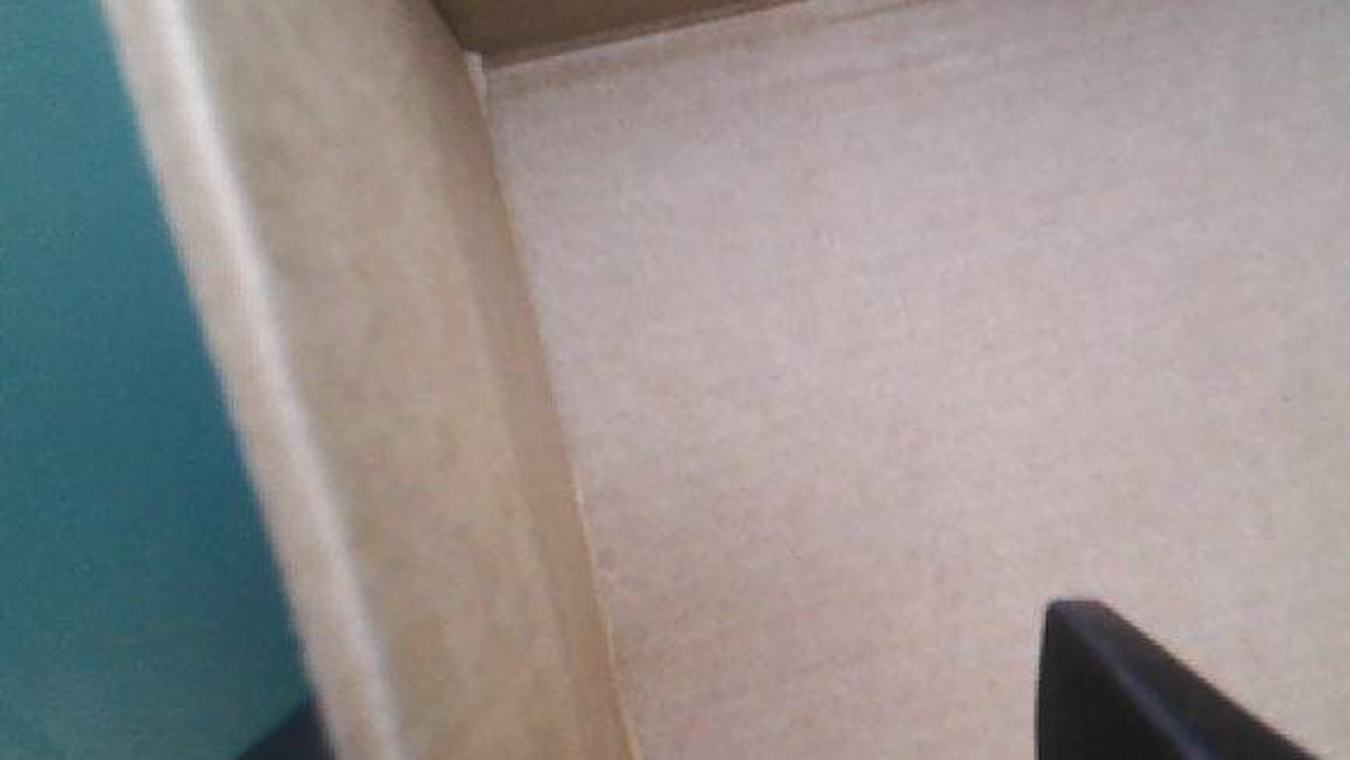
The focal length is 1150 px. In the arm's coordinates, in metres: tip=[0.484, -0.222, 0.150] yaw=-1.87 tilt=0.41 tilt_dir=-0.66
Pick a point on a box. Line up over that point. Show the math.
Box: at (866, 272)
Spot straight below the gripper: (683, 585)
Error right in the picture ≈ 0.033 m
Error up in the picture ≈ 0.052 m
Picture right, in the arm's axes = (cos(yaw), sin(yaw)) = (cos(-1.87), sin(-1.87)) = (-0.295, -0.956)
Picture up, in the arm's axes = (-sin(yaw), cos(yaw)) = (0.956, -0.295)
Move = error right · picture right + error up · picture up = 0.033 · (-0.295, -0.956) + 0.052 · (0.956, -0.295) = (0.040, -0.047) m
Goal = tip + move = (0.484, -0.222) + (0.040, -0.047) = (0.524, -0.269) m
Distance to move = √(0.040² + (-0.047)²) = 0.062 m
Lined up to begin with (within 0.02 m)? 0.062 ≥ 0.02, so no
